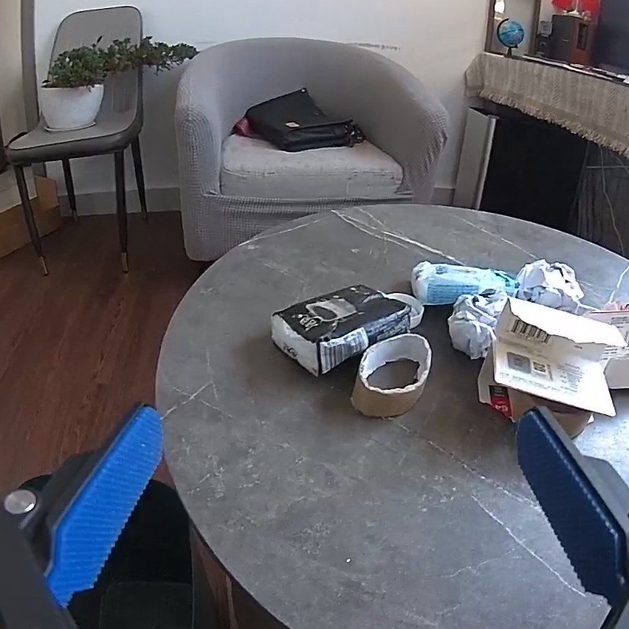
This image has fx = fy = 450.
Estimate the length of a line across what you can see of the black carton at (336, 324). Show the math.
Real size ~ 8.2 cm
Edge pixels: (282, 352), (396, 294)
Size in the image = sqrt((396 - 282)**2 + (352 - 294)**2) = 128 px
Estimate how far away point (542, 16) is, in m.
1.529
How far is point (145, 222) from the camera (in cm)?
162.1
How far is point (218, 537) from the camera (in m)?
0.168
